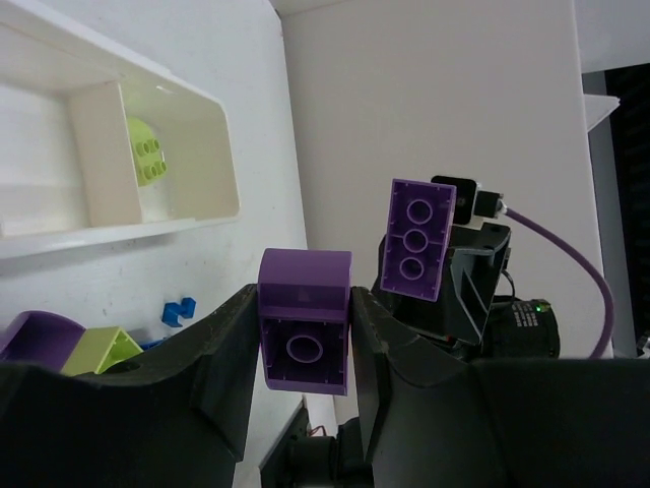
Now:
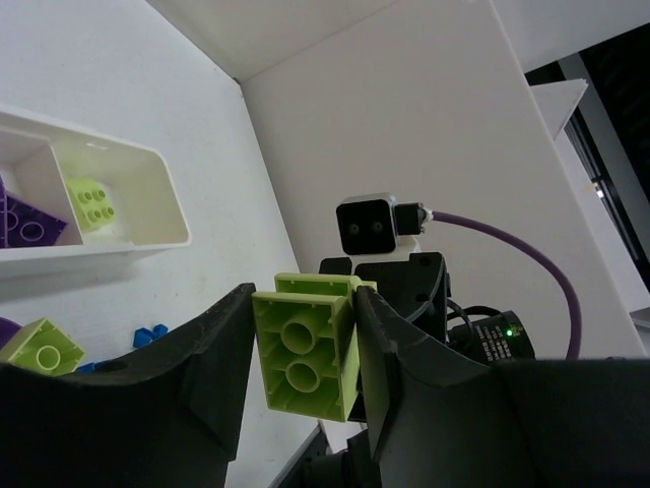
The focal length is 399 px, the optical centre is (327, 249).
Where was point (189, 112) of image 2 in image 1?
[235, 47]
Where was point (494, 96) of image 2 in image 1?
[547, 103]
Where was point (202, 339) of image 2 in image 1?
on the gripper
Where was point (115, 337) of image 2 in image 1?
[146, 311]
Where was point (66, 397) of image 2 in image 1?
on the gripper
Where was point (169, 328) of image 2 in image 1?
[195, 301]
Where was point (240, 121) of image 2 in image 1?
[277, 64]
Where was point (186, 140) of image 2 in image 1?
[229, 81]
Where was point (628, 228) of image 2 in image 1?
hidden
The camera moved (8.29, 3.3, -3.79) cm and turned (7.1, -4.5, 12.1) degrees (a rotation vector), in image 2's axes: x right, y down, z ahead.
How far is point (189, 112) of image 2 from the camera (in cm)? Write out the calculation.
Same point in image 1: (235, 47)
Lens distortion: small
Corrected for the turn = (235, 47) rotated by (-7.1, 4.5, -12.1) degrees = (239, 127)
Parallax in x = 239 - 189 = 50 px
Pixels from centre = 239 - 327 = -88 px
Depth = (focal length · move right - pixels from centre · move ahead) / parallax = (399 · 8.29 - (-88) · (-3.79)) / 50 = (3307.71 - 333.52) / 50 = 2974.19 / 50 = 59.5 cm
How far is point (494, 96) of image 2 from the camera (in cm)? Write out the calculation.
Same point in image 1: (547, 103)
Lens distortion: small
Corrected for the turn = (547, 103) rotated by (-7.1, 4.5, -12.1) degrees = (548, 106)
Parallax in x = 548 - 494 = 54 px
Pixels from centre = 548 - 327 = 221 px
Depth = (focal length · move right - pixels from centre · move ahead) / parallax = (399 · 8.29 - 221 · (-3.79)) / 54 = (3307.71 - (-837.59)) / 54 = 4145.3 / 54 = 76.8 cm
